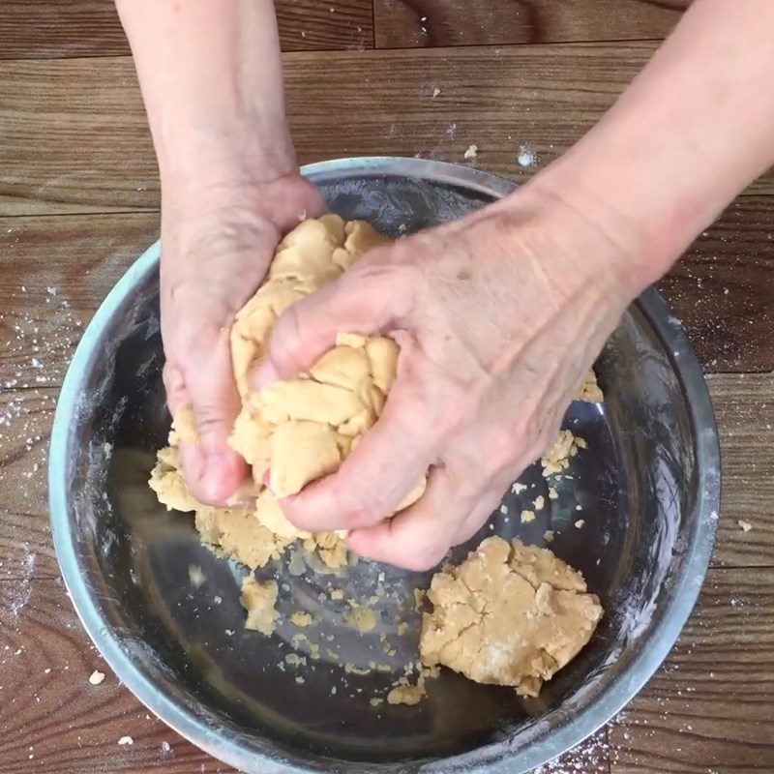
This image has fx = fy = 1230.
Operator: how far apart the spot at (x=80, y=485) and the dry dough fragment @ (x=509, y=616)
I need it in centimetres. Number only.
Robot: 22.5
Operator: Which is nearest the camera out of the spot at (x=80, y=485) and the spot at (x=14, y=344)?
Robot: spot at (x=80, y=485)
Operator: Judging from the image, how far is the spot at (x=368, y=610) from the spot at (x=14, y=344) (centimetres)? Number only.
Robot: 25.4
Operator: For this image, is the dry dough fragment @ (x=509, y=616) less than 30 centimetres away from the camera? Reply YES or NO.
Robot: NO
